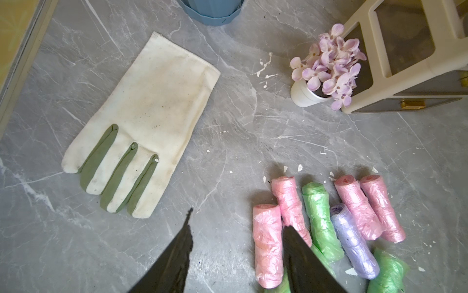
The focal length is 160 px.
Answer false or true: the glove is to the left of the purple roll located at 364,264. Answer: true
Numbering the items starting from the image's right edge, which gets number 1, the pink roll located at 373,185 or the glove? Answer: the pink roll
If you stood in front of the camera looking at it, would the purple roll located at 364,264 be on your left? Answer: yes
